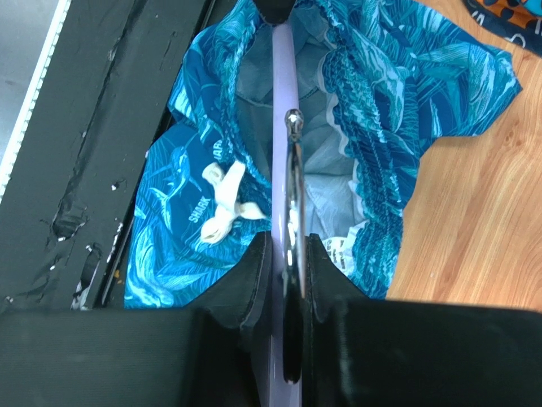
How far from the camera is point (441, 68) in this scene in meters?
0.302

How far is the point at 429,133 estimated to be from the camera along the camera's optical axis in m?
0.305

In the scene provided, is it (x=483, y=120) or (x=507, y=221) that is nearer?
(x=483, y=120)

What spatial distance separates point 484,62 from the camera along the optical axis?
282 millimetres

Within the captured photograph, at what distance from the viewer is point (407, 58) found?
290mm

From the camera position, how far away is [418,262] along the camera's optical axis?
33.6cm

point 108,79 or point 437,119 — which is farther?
point 108,79

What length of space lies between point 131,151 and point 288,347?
0.949 feet

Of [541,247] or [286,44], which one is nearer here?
[286,44]

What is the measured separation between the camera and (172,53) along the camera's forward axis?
342 mm

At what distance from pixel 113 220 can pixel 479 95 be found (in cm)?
34.3

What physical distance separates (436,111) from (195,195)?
217 mm

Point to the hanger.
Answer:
(280, 85)

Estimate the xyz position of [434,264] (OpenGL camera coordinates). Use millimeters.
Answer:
(154, -58, -335)

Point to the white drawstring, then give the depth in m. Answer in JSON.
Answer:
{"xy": [224, 199], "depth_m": 0.274}

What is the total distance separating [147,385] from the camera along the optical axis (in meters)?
0.031

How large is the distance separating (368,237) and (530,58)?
236mm

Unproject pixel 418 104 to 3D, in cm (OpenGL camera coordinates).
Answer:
(12.6, 8.4, -30.5)

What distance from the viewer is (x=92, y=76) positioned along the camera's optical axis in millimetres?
343
